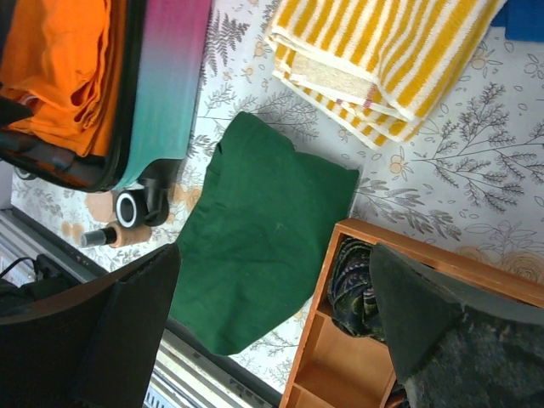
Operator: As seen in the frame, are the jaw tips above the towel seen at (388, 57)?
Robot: no
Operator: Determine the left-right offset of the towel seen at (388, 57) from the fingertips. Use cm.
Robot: right by 8.9cm
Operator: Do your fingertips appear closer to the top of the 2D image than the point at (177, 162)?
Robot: no
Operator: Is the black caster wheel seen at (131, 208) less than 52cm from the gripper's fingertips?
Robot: yes
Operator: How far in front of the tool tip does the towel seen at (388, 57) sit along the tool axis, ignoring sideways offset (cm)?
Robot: 17.7cm
